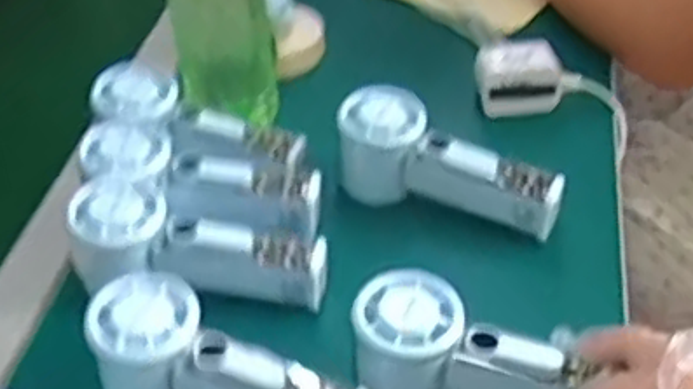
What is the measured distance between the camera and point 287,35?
805 millimetres

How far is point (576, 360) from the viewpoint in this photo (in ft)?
1.688

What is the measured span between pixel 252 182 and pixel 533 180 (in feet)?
0.588

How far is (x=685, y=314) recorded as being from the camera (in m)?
0.860

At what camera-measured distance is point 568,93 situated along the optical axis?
742mm

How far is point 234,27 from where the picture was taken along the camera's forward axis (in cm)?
68.5

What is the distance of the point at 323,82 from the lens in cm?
80.5

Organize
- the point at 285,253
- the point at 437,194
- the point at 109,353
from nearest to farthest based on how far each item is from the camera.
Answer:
the point at 109,353 → the point at 285,253 → the point at 437,194

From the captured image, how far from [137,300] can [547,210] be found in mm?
253

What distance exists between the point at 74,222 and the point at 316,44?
0.291 meters

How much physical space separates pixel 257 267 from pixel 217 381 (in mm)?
94

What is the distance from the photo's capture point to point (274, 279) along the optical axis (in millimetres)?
589

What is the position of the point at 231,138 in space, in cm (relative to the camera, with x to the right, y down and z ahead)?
(-7.7, -3.7, 67.5)

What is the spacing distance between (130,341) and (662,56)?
556 millimetres

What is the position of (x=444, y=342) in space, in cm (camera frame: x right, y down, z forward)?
(5.0, 7.5, 50.6)

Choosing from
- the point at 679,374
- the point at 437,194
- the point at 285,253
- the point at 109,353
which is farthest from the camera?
the point at 437,194

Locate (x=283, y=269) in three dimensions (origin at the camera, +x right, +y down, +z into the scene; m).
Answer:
(-0.037, 0.044, 0.587)

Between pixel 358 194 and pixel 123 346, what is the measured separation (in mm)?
217

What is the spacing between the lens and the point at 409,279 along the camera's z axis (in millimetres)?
530

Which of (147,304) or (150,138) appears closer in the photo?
(147,304)

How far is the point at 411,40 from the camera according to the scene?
82.5 cm

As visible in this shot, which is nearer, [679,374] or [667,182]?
[679,374]

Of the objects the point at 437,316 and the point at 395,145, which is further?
the point at 395,145
